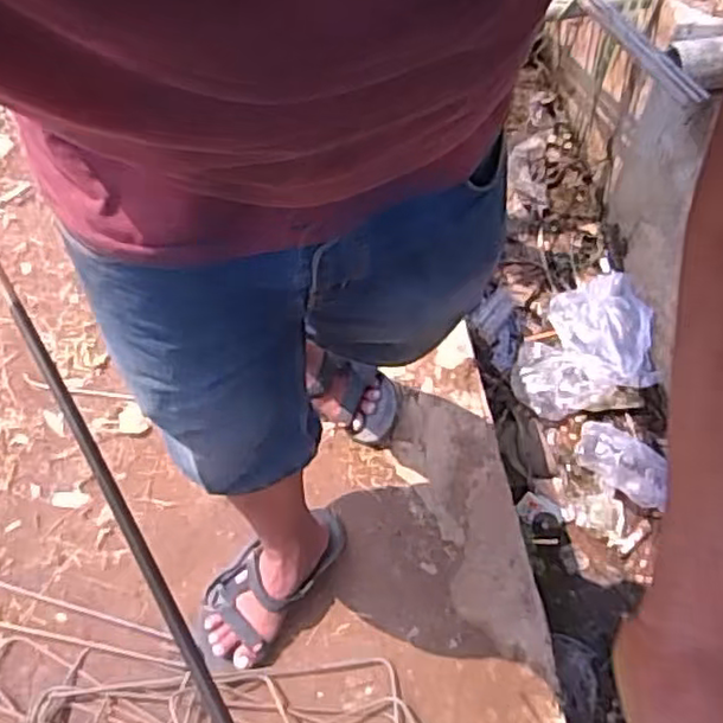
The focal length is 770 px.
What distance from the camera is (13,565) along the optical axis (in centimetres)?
114.2

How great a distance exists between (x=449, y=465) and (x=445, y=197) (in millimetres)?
710

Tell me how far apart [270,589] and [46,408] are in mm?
483

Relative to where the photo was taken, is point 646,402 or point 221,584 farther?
point 646,402

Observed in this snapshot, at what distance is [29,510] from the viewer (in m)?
1.178

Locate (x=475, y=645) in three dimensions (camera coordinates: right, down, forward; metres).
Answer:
(0.165, 0.409, 1.112)

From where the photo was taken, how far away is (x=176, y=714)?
1039 mm

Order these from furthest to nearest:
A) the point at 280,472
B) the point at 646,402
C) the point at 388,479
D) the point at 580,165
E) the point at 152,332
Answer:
1. the point at 580,165
2. the point at 646,402
3. the point at 388,479
4. the point at 280,472
5. the point at 152,332

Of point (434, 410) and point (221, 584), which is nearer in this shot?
point (221, 584)

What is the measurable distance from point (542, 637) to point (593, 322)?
898 millimetres

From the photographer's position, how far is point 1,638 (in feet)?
3.612

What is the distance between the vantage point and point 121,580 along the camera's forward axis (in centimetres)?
114.1

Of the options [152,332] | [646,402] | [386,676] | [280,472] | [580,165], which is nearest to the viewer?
[152,332]

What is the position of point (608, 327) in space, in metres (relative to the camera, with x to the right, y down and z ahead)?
(0.581, -0.079, 1.815)

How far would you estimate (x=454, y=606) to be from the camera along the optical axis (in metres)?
1.130

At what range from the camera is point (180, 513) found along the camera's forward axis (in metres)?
1.188

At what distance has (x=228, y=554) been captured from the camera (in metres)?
1.167

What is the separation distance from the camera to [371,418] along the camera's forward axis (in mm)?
1226

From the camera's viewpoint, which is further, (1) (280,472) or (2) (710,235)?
(1) (280,472)

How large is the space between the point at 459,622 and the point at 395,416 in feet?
1.057

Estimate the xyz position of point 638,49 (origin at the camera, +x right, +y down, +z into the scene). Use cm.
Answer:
(55.6, -62.7, 155.1)

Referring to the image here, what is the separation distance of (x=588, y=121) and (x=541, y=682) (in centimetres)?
138.6

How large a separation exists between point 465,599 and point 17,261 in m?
0.942
